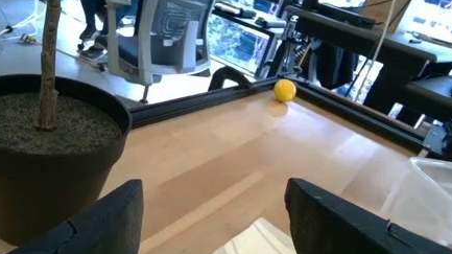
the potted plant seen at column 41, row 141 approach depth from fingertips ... 0.105 m
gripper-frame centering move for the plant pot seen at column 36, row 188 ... 0.096 m left, 0.043 m down
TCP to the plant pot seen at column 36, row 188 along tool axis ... 0.085 m
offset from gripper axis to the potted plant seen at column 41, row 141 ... 0.098 m left, 0.020 m down
